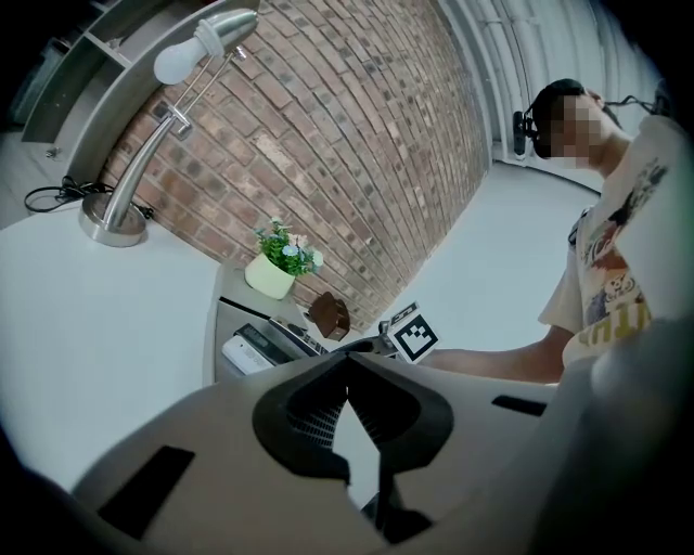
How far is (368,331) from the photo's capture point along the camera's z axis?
1.070 metres

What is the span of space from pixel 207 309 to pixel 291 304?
243 millimetres

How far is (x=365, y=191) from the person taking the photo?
0.578m

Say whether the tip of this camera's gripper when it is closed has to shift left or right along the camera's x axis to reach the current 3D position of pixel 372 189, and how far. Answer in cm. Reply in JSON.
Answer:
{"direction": "right", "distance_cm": 9.7}

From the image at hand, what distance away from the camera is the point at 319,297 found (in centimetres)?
67.5

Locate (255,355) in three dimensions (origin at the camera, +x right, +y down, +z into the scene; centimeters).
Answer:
(-15.0, 13.5, 23.8)

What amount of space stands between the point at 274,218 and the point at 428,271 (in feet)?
3.252

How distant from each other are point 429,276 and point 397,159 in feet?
2.428

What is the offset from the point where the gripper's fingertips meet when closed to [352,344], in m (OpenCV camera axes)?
(0.008, 0.093, 0.219)

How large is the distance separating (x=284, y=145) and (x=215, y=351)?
0.511 m

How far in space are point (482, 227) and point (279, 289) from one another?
1.314 metres

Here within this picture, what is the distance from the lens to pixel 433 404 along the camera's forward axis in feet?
0.156

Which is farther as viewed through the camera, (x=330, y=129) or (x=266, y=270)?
(x=330, y=129)

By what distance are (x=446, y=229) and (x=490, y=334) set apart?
734mm

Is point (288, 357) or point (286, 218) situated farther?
point (286, 218)

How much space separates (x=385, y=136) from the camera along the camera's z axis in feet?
1.636

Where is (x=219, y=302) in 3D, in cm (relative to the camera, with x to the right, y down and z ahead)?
(-23.1, 5.2, 25.6)

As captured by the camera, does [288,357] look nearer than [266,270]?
Yes

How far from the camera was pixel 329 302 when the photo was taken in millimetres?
632

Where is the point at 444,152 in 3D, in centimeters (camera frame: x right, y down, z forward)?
(53.4, -66.5, 68.6)

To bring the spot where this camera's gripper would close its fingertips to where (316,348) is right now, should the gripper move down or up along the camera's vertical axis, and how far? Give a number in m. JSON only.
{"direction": "down", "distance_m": 0.078}

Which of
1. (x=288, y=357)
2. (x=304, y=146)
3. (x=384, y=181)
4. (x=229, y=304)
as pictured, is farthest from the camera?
(x=384, y=181)

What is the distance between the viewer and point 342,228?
0.604 m

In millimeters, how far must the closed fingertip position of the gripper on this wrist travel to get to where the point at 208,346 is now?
212

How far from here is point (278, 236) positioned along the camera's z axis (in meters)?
0.373

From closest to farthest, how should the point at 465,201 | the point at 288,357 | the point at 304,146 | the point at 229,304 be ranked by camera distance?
the point at 229,304, the point at 288,357, the point at 304,146, the point at 465,201

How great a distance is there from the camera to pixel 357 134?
1.484 feet
